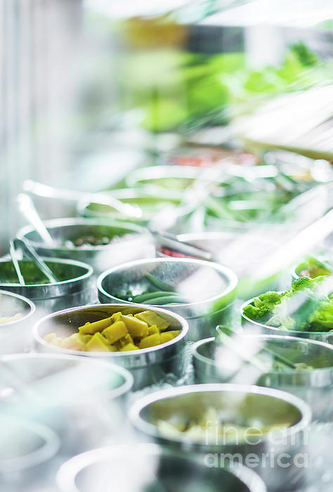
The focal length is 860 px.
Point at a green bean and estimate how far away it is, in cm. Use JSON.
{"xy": [150, 295], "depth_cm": 99.4}
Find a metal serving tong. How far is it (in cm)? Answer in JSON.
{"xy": [179, 244], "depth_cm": 110.8}
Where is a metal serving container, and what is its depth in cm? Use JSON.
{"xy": [133, 360], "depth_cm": 77.7}
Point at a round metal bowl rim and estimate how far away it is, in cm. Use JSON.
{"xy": [216, 389], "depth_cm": 75.9}
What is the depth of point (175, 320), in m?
0.868
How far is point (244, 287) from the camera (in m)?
1.011
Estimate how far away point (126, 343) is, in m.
0.824
